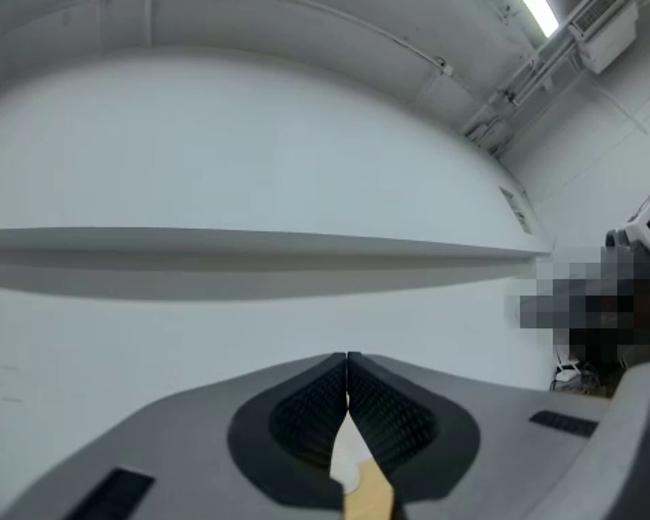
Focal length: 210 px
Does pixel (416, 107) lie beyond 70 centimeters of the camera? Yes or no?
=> Yes
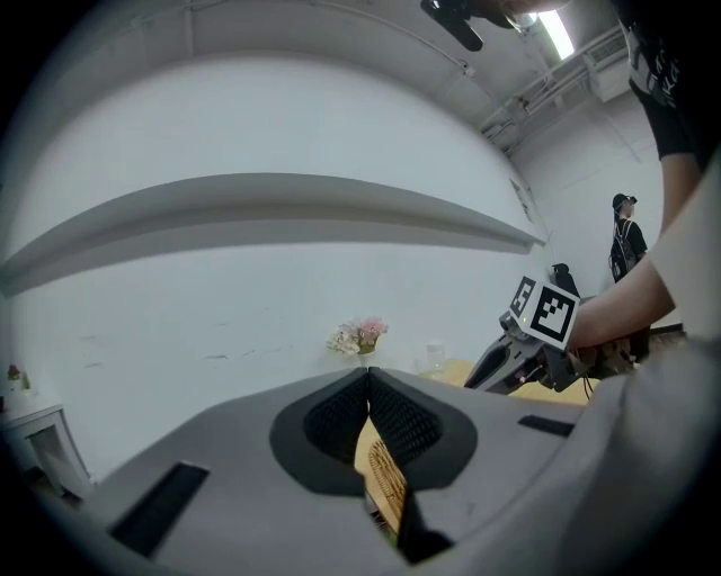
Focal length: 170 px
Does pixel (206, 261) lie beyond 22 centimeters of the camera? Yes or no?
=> Yes
